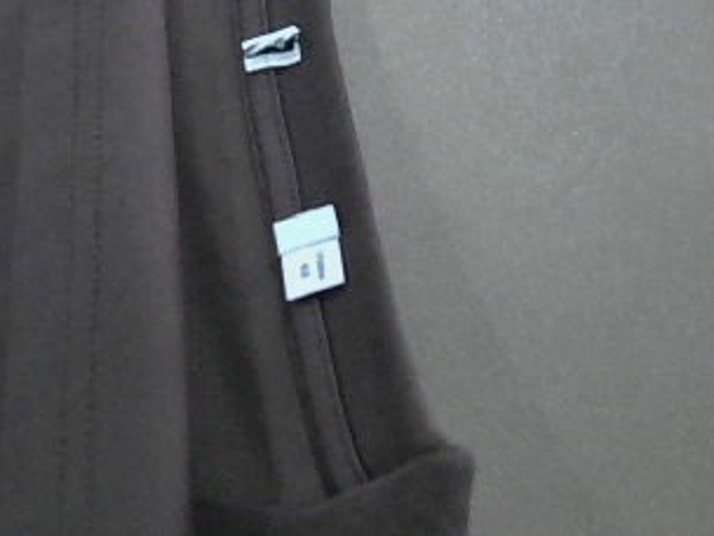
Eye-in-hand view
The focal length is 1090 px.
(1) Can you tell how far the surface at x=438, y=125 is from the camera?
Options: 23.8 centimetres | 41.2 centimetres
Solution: 23.8 centimetres
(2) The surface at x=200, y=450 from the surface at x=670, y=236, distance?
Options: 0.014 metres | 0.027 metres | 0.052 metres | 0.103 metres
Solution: 0.103 metres
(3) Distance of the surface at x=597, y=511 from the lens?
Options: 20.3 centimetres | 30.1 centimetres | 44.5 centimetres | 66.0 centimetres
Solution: 20.3 centimetres
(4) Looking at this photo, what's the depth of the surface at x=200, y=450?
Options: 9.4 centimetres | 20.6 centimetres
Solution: 20.6 centimetres
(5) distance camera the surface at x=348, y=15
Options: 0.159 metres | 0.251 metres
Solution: 0.251 metres
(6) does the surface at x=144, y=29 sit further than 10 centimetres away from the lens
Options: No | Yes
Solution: Yes
